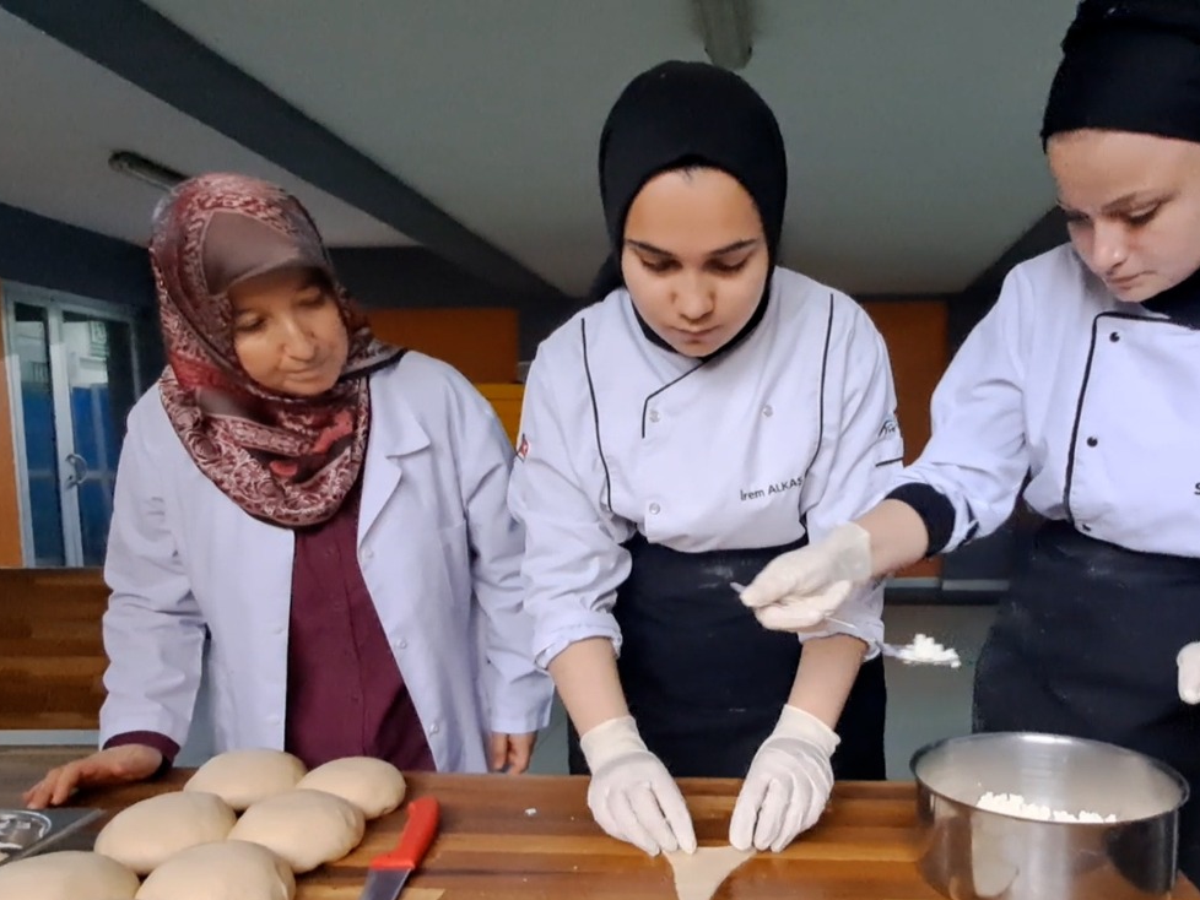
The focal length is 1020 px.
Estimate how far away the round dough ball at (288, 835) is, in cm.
83.9
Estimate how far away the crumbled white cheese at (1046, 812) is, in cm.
89.1
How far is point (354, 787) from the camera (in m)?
0.952
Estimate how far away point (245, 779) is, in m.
0.979
